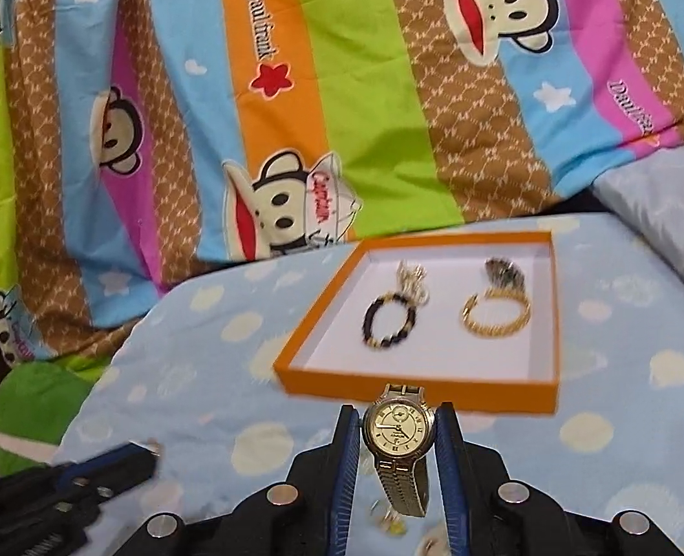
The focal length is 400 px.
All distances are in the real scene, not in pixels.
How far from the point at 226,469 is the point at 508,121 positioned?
0.551 metres

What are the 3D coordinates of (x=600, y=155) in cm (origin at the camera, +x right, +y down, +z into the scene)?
(33.9, -17.7, 44.1)

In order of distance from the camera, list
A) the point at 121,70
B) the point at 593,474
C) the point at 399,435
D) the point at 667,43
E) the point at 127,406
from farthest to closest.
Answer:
the point at 121,70 > the point at 667,43 > the point at 127,406 > the point at 593,474 > the point at 399,435

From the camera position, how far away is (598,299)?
0.964 ft

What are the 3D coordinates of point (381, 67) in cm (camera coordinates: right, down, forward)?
(5.0, -32.7, 55.8)

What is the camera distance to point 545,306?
30.9cm

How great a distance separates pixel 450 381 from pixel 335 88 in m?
0.503

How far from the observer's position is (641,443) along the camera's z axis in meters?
0.174

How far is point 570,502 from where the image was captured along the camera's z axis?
0.166m

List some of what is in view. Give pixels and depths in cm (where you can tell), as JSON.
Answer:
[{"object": "gold watch", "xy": [399, 435], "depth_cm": 10.6}, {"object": "gold bangle", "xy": [496, 315]}, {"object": "black bead bracelet", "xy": [390, 322]}, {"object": "striped cartoon-monkey quilt", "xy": [331, 79], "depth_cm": 57.9}]

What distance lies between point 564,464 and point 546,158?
1.335 ft

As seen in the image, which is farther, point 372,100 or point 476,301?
point 372,100

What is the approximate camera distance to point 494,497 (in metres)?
0.067

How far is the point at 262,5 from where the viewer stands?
0.561 meters

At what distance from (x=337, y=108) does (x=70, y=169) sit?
46.4 cm

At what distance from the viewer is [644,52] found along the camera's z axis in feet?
1.530

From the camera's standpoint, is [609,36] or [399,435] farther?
[609,36]

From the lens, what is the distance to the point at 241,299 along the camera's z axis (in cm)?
48.4
